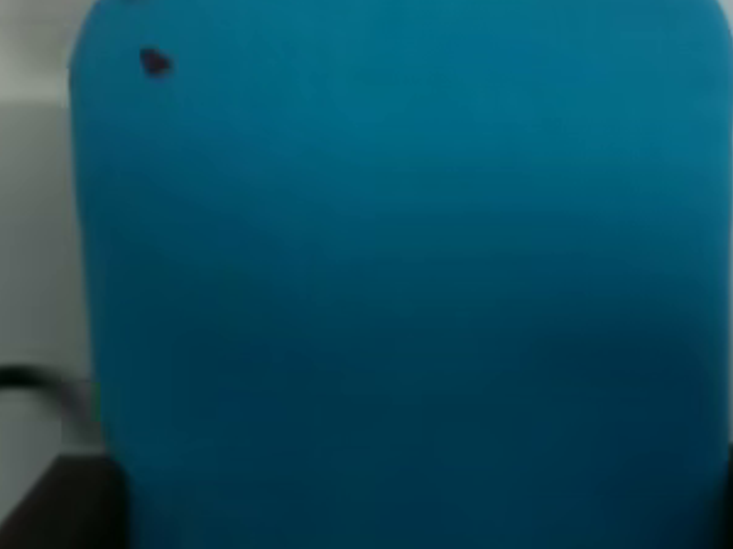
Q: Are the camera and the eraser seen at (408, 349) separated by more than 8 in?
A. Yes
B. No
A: B
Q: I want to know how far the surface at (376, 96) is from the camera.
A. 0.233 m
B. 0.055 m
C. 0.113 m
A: C
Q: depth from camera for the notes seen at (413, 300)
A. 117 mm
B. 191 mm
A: A
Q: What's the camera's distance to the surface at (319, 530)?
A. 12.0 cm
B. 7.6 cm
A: A
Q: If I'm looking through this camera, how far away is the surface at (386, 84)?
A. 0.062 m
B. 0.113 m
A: B
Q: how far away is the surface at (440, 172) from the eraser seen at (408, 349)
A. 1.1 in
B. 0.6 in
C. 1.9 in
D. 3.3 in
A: B
